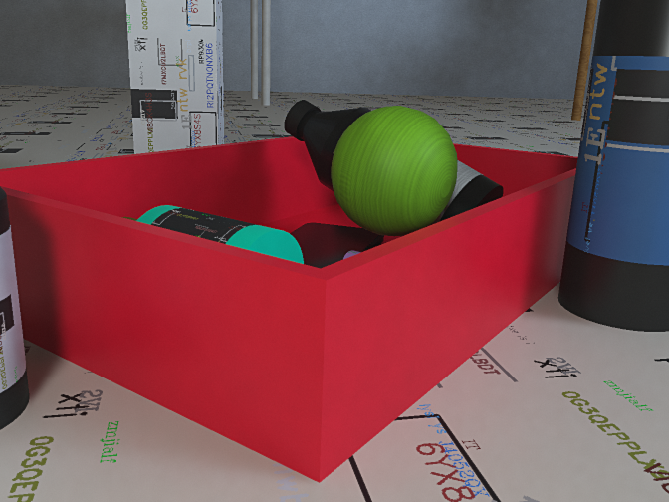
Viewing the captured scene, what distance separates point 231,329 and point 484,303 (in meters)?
0.148

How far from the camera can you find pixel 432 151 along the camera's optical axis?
0.360 metres

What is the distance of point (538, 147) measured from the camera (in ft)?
3.965

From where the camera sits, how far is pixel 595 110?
35.9 centimetres

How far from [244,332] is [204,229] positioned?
115 mm

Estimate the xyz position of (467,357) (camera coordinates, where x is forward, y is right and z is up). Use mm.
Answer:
(320, 67, -53)

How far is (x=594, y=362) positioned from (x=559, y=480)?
11.1 cm

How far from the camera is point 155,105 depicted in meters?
0.497

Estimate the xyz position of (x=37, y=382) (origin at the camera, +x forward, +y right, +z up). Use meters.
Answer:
(0.283, -0.132, -0.059)

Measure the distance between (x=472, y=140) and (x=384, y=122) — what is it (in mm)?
965

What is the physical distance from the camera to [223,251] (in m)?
0.228

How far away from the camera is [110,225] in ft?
0.860

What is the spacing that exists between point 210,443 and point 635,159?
0.263 m

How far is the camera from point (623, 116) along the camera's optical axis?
1.125 ft

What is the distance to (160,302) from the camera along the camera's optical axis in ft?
0.831

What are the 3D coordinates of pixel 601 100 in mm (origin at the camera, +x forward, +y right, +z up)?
(354, 149, 84)

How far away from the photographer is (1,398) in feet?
0.804
